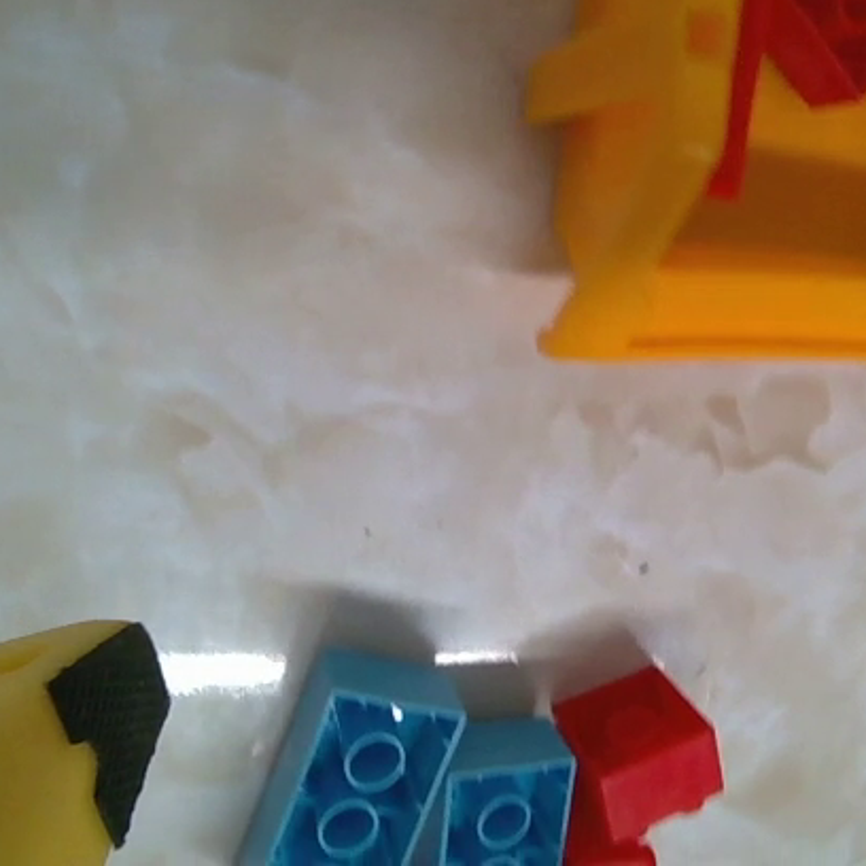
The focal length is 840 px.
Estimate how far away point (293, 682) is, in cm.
19.5
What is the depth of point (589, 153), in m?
0.171
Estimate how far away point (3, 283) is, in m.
0.161
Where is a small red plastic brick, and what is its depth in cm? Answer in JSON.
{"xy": [648, 765], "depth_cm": 19.5}
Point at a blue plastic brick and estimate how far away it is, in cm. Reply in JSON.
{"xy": [374, 729], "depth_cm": 18.0}
